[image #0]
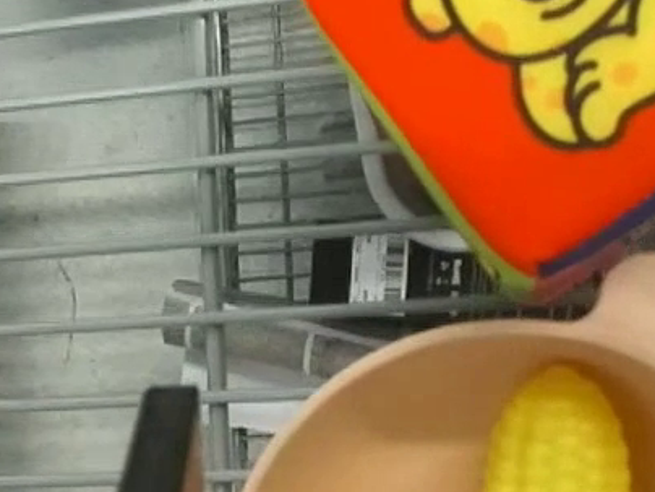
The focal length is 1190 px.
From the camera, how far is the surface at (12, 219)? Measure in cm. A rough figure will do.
106
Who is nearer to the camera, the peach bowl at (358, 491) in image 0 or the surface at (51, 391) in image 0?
peach bowl at (358, 491) in image 0
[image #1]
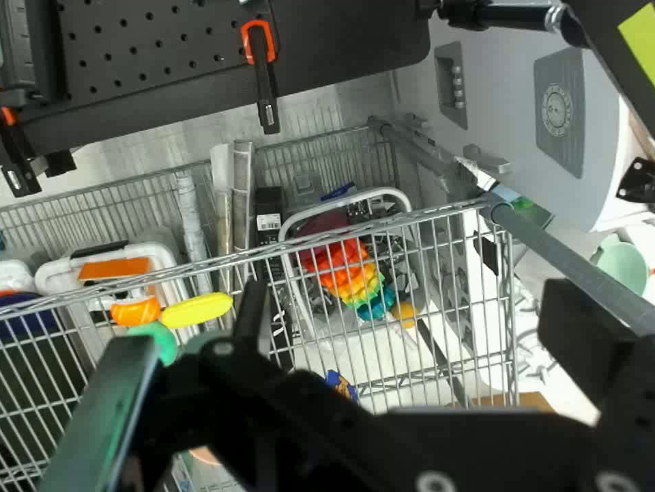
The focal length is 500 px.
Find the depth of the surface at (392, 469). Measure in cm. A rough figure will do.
7
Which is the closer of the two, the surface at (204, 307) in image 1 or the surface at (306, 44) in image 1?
surface at (306, 44) in image 1
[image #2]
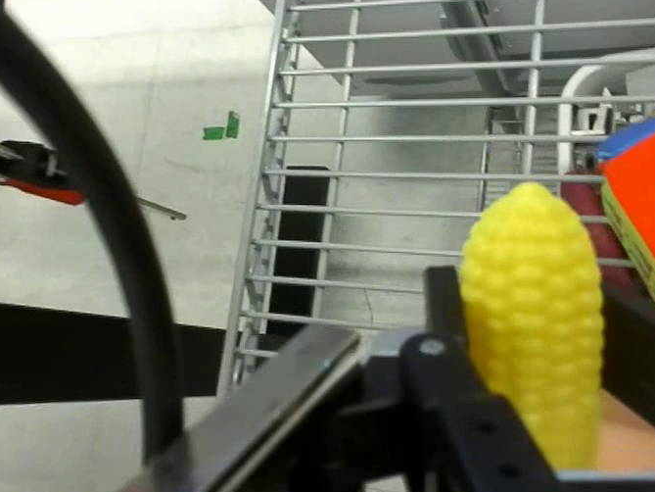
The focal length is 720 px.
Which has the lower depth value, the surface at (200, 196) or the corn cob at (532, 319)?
corn cob at (532, 319)
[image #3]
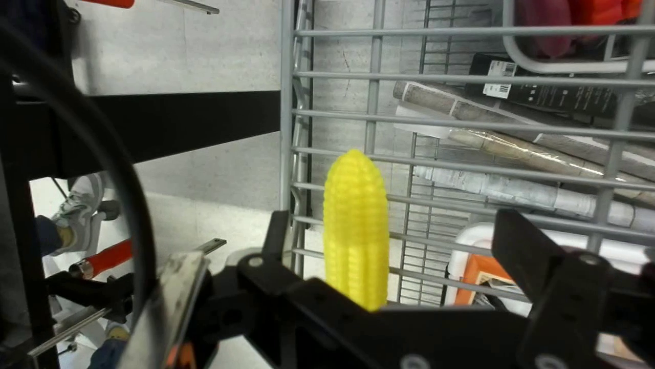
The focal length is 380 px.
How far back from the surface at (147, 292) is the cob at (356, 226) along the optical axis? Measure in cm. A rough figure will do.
8
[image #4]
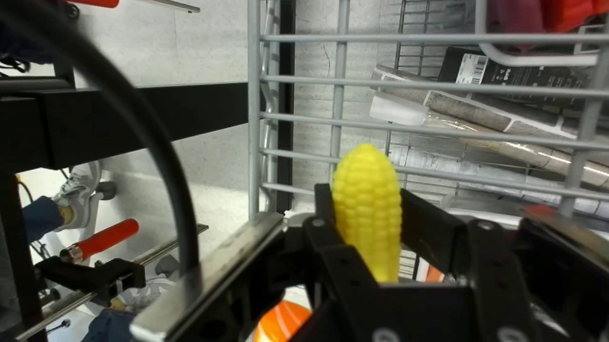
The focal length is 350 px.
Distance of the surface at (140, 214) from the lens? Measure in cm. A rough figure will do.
126
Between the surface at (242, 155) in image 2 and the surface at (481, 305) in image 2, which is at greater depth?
surface at (242, 155) in image 2
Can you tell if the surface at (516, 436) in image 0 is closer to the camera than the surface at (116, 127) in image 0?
yes
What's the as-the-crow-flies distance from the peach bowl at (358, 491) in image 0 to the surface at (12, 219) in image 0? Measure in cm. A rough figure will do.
85
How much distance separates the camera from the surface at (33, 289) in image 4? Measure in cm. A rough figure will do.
28
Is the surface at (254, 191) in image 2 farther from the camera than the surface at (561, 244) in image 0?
yes
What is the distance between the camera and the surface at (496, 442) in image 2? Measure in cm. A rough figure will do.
9
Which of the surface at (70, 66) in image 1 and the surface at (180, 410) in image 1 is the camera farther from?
surface at (70, 66) in image 1
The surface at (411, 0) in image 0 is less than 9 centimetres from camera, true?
no
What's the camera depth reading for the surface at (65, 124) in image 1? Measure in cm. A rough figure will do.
51
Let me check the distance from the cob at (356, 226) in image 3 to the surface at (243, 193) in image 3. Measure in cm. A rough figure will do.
93
